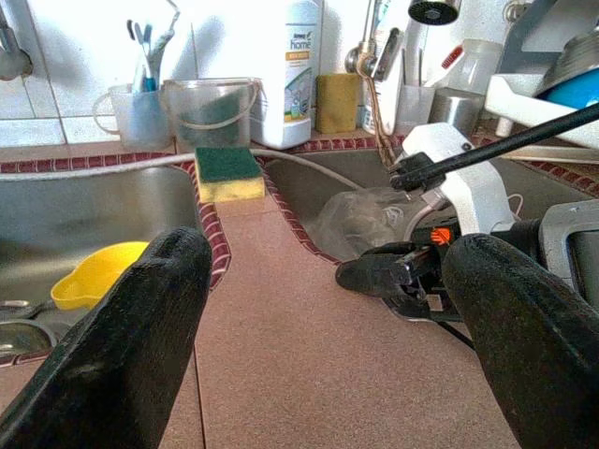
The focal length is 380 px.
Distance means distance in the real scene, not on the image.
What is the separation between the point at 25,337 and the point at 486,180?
0.492 metres

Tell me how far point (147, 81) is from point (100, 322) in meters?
0.482

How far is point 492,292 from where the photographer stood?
8.2 cm

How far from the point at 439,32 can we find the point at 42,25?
0.587m

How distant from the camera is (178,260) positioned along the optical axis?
0.082 meters

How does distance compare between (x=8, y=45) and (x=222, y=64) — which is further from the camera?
(x=222, y=64)

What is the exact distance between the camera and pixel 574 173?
1.728ft

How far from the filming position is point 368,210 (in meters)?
0.573

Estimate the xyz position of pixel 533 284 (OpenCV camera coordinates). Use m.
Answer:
(0.045, 0.012, 0.073)

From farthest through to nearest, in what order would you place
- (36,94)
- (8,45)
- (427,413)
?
(36,94), (8,45), (427,413)

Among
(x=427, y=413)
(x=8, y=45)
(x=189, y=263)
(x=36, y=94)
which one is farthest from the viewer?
(x=36, y=94)

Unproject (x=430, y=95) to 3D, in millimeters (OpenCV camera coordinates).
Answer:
(209, -208, 625)

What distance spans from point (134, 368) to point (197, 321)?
0.031m

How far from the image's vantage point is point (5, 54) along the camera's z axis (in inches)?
16.47

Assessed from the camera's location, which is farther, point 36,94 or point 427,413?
point 36,94

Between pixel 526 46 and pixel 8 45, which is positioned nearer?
pixel 8 45

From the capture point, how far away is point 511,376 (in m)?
0.075

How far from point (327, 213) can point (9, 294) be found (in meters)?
0.427

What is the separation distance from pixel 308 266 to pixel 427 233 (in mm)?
106

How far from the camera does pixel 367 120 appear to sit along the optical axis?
2.059 feet

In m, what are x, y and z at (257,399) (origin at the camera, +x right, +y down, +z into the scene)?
(-0.024, 0.093, 0.196)

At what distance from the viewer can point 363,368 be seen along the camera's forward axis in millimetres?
216

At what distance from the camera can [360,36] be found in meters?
0.599
